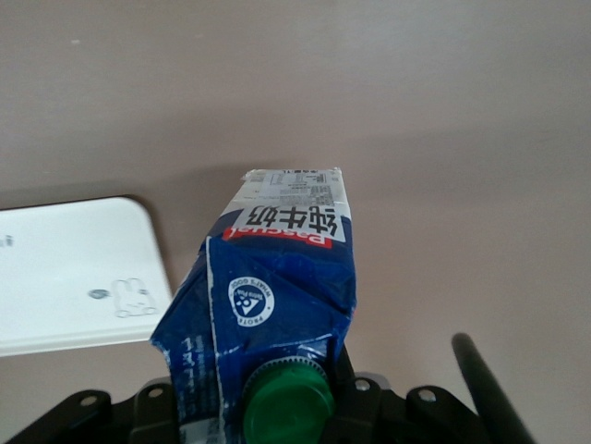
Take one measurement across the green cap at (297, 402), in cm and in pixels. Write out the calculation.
Physical size ≈ 2.8 cm
Endpoints: (245, 402), (334, 402)
Apparent size = 334 - 245 = 89 px
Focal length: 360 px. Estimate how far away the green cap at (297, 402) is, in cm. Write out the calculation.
Distance = focal length · physical size / apparent size = 360 · 2.8 / 89 = 11.3 cm
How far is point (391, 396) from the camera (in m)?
0.116
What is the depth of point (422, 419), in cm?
9.9
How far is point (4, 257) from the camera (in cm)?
47.8
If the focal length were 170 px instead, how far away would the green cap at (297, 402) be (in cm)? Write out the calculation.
Distance = focal length · physical size / apparent size = 170 · 2.8 / 89 = 5.3 cm
